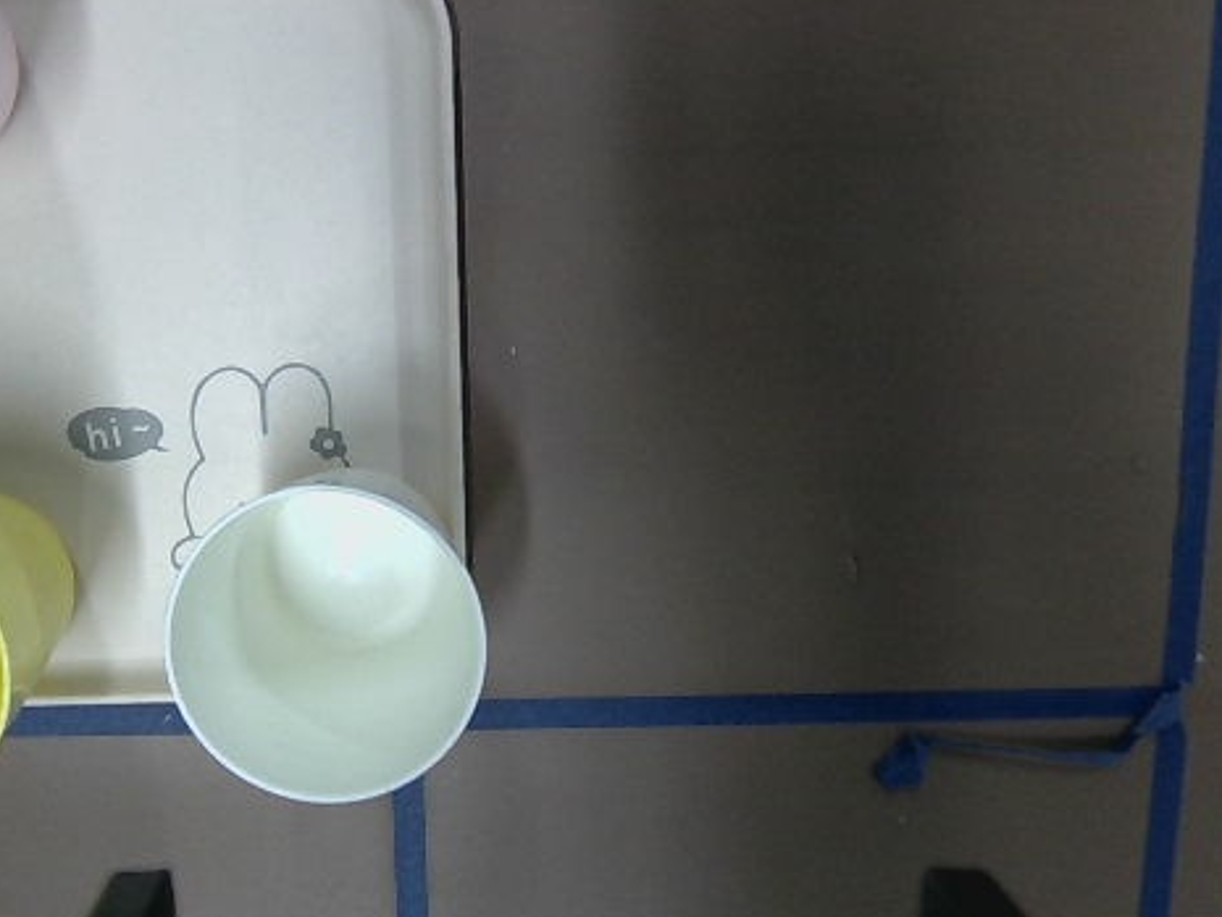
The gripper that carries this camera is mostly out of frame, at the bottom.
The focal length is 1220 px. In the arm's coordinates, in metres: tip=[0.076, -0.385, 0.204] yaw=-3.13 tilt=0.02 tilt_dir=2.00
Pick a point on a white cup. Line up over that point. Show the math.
White cup: pixel (327, 629)
Going straight down, the gripper lands at: (505, 558)
Error right in the picture ≈ -0.054 m
Error up in the picture ≈ -0.019 m
Picture right, in the arm's axes = (cos(yaw), sin(yaw)) = (cos(-3.13), sin(-3.13)) = (-1.000, -0.012)
Picture up, in the arm's axes = (-sin(yaw), cos(yaw)) = (0.012, -1.000)
Move = error right × picture right + error up × picture up = -0.054 × (-1.000, -0.012) + (-0.019) × (0.012, -1.000) = (0.054, 0.020) m
New position = tip + move = (0.076, -0.385) + (0.054, 0.020) = (0.130, -0.365) m
Distance to move = √(0.054² + 0.020²) = 0.058 m
Lined up to begin with (within 0.02 m)? 0.058 ≥ 0.02, so no
